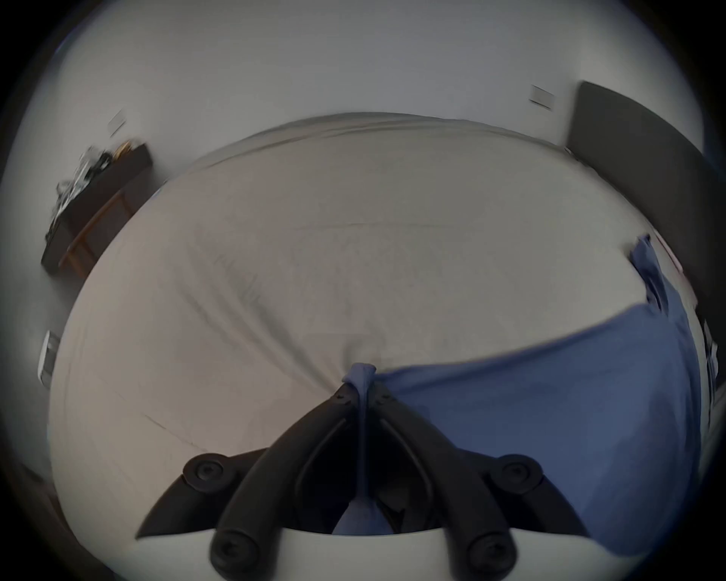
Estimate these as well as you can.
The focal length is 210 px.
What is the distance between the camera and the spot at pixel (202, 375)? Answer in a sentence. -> The spot at pixel (202, 375) has a depth from the camera of 12.2 cm.
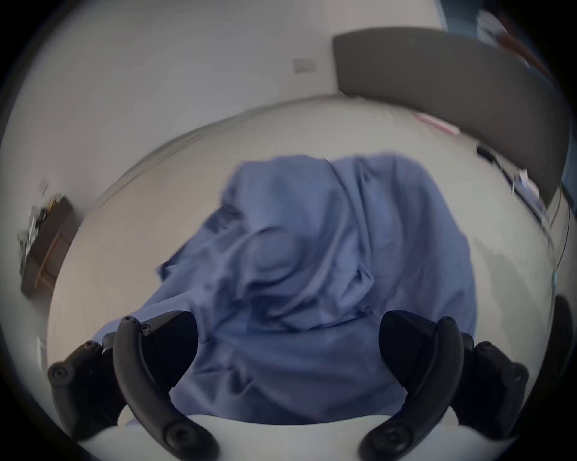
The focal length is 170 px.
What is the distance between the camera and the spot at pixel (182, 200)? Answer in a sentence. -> The spot at pixel (182, 200) has a depth from the camera of 30.7 cm.
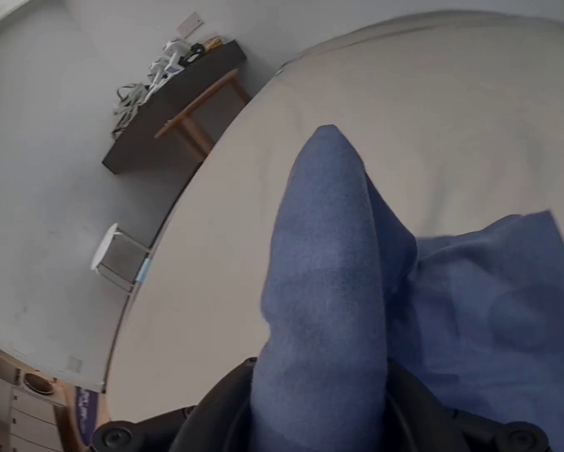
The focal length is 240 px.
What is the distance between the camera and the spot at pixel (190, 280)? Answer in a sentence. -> The spot at pixel (190, 280) has a depth from the camera of 29.4 cm.
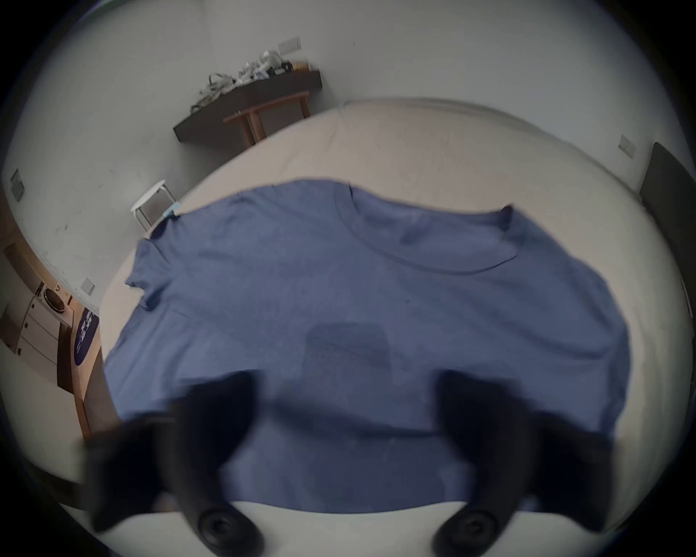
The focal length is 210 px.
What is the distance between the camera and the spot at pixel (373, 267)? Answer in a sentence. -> The spot at pixel (373, 267) has a depth from the camera of 16.3 cm.
